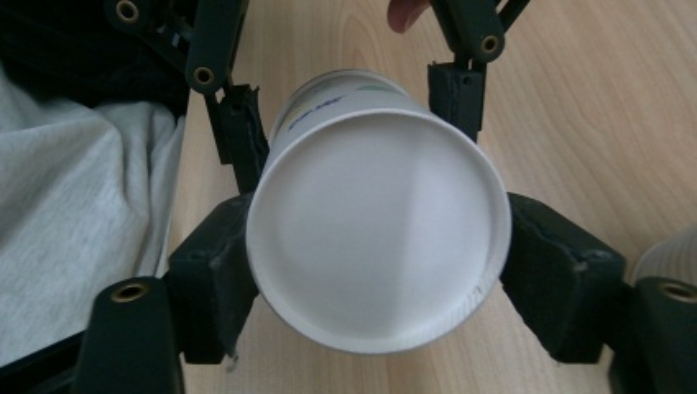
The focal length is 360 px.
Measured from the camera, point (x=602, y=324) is 67 millimetres away.
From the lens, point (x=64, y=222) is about 173 millimetres away.
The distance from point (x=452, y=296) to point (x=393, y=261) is 18 millimetres.
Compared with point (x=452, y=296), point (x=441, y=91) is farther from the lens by 37 millimetres.
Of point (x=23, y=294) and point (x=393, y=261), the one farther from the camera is point (x=23, y=294).
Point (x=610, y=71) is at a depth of 225 millimetres.
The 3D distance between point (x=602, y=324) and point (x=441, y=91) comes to 78 millimetres.
